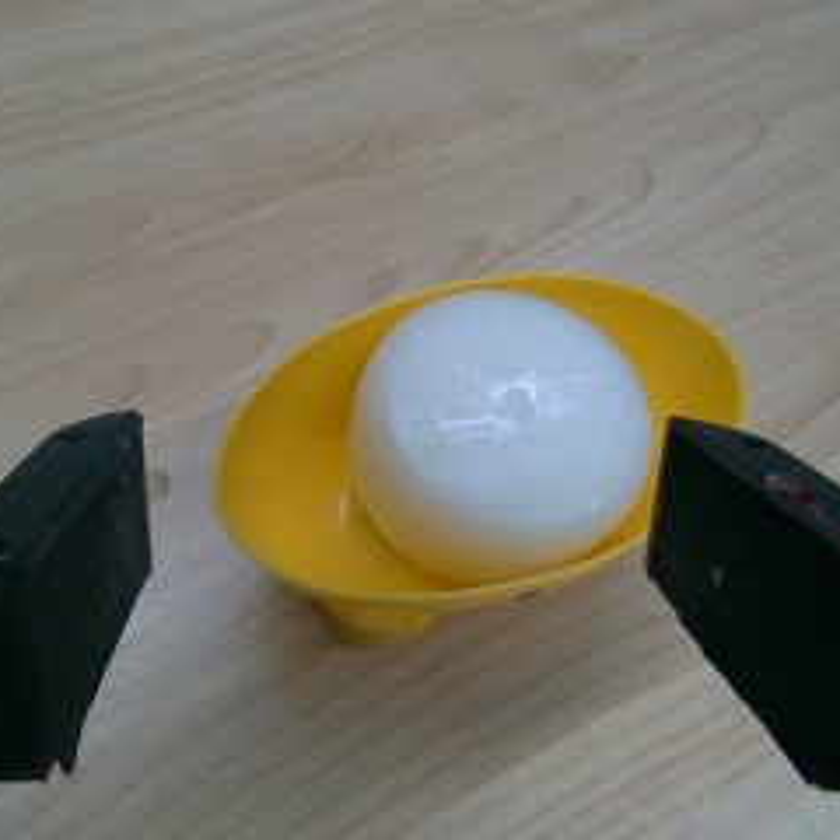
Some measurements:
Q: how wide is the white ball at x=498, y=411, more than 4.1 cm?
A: yes
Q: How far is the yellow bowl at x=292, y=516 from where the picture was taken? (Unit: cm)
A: 17.6 cm
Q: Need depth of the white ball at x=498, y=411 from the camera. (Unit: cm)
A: 15.9 cm
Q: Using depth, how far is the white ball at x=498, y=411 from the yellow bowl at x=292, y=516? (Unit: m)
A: 0.053 m
